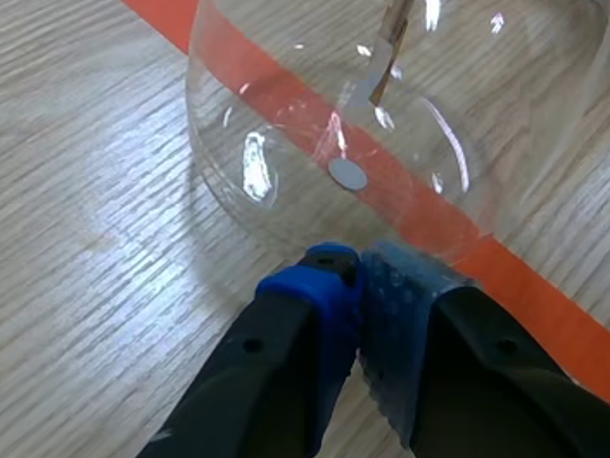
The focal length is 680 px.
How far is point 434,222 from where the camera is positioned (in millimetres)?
189

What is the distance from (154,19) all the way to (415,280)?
15.0 cm

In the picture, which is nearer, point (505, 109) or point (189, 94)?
point (189, 94)

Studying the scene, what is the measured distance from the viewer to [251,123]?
0.193m

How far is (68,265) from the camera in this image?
16.9cm

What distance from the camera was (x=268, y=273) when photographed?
0.177m

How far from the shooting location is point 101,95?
199 mm

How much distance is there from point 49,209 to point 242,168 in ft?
0.169

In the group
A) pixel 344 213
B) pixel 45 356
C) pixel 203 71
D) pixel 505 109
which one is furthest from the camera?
pixel 505 109

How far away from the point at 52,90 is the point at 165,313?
0.078 metres

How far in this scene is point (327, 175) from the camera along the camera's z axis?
0.188m

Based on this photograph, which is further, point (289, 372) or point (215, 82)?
point (215, 82)

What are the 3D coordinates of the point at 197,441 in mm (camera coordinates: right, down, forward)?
(-11, 23, 72)

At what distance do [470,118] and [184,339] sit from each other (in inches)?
4.61

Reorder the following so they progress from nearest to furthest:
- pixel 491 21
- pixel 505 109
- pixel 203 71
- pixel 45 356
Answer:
pixel 45 356 → pixel 203 71 → pixel 505 109 → pixel 491 21

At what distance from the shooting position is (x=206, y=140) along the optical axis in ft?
0.633

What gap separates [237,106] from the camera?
7.72 inches

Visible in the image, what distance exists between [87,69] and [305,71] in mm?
65

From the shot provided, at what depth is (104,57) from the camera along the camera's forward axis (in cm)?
20.7

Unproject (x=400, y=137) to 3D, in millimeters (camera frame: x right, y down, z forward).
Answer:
(28, -27, 201)

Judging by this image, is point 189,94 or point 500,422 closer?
point 500,422

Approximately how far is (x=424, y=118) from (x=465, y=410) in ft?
0.430

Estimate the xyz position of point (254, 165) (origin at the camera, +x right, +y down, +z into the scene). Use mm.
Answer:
(-14, -17, 186)
